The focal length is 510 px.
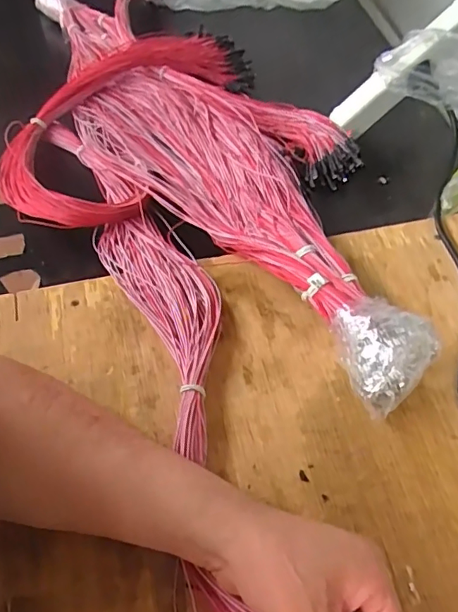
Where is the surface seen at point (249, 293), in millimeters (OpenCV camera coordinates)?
(18, -10, 502)

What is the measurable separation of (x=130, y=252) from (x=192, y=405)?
0.190m

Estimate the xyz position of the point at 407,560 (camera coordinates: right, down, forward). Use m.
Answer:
(0.130, 0.189, 0.378)

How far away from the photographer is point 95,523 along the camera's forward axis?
1.120 feet

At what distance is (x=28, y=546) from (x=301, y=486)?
0.216 meters

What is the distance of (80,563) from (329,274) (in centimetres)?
31.0

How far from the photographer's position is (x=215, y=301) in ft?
1.570

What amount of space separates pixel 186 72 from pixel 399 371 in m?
0.527

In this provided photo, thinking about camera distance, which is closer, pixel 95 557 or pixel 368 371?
pixel 95 557

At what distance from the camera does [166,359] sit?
1.504 ft

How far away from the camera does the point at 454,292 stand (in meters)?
0.514

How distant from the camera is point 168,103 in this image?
681 mm

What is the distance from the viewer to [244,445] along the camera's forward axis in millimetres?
421

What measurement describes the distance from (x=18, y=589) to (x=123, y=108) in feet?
1.883

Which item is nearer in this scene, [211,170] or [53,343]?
[53,343]

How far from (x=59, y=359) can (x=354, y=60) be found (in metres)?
0.751

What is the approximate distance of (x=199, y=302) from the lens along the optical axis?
48.4cm

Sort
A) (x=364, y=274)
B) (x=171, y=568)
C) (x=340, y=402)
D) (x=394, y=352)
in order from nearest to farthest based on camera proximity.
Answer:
(x=171, y=568), (x=394, y=352), (x=340, y=402), (x=364, y=274)

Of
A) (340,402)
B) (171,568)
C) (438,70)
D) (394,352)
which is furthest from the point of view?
(438,70)

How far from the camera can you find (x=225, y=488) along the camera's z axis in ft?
1.065

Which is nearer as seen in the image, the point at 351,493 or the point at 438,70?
the point at 351,493

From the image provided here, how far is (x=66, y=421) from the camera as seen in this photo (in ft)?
1.136

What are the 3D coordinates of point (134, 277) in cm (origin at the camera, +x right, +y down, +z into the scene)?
(-9.4, -2.6, 50.2)
